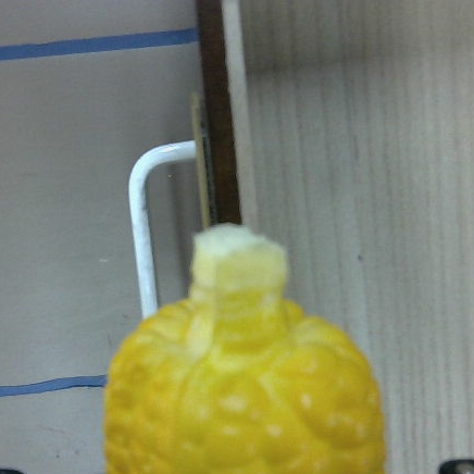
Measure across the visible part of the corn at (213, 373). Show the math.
Physical size: about 5.4 cm
Edges: (110, 373), (371, 373)
Apparent size = 371 - 110 = 261 px
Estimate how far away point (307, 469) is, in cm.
8.9
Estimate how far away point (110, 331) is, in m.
0.383
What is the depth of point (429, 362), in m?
0.237
